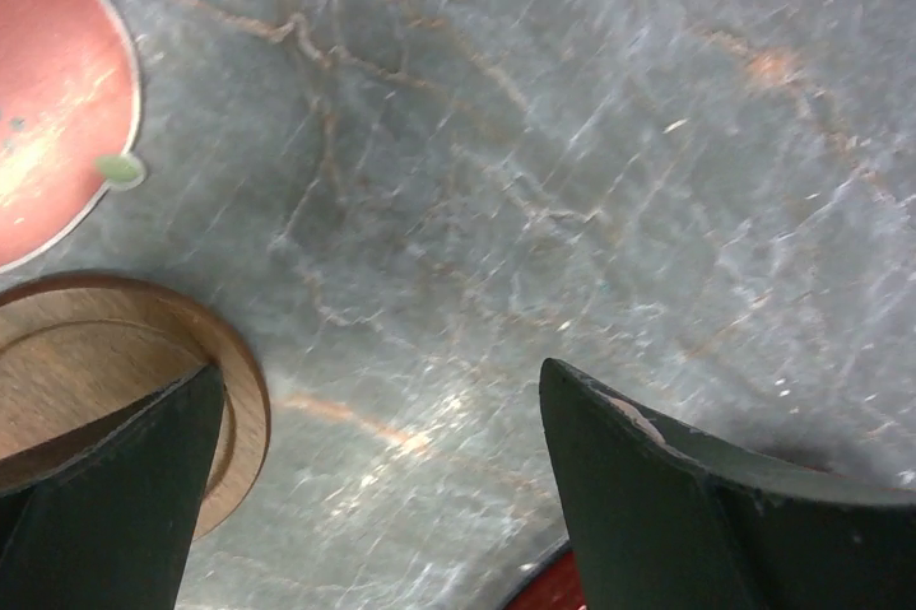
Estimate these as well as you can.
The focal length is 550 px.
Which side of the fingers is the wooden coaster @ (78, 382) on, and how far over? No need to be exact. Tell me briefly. Looks like 78mm left.
